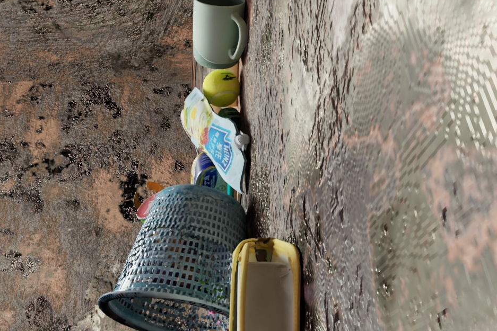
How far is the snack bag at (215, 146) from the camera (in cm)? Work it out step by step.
Opposite edges: (195, 87), (244, 193)
True size parallel to the image plane ≈ 19.3 cm
Size in the image = √((244 − 195)² + (193 − 87)²) = 117 px
Focal length ≈ 490 px
Depth = focal length × true size / size in the image = 490 × 19.3 / 117 = 80.8 cm
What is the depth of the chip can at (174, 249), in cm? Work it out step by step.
Opposite edges: (180, 184), (180, 308)
True size parallel to the image plane ≈ 23.1 cm
Size in the image = 308 − 184 = 124 px
Depth = focal length × true size / size in the image = 490 × 23.1 / 124 = 91.3 cm
